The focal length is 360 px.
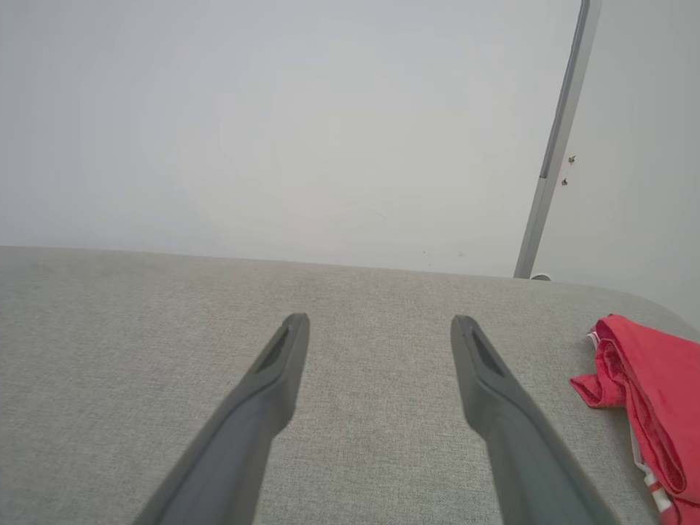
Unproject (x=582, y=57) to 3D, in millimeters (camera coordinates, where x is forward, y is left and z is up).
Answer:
(507, -350, 309)

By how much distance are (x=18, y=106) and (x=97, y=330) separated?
461 millimetres

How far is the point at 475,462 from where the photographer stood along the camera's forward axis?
213 mm

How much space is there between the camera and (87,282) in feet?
1.302

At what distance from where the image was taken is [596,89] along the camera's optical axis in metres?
0.544

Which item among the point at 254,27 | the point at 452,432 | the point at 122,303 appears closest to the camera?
the point at 452,432

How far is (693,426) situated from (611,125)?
0.539m

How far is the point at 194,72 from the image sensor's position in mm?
518

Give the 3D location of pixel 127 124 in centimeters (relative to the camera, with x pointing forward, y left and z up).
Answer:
(54.5, 33.0, 20.5)

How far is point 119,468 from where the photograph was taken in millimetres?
210

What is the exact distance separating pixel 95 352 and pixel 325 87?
42.6cm

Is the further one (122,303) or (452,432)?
(122,303)

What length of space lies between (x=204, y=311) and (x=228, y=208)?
294mm

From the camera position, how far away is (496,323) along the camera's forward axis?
337 mm

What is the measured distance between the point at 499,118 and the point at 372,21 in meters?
0.224

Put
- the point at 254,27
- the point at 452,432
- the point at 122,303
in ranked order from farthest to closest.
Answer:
the point at 254,27 > the point at 122,303 > the point at 452,432

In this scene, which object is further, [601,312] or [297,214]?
[297,214]

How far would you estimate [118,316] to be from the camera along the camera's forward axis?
334mm

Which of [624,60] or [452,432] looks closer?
[452,432]

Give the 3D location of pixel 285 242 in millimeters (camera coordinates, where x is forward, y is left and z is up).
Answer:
(617, 108, 34)

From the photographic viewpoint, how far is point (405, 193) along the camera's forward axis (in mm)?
575

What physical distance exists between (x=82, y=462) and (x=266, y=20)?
0.518 meters

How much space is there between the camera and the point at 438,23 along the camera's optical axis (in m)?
0.464
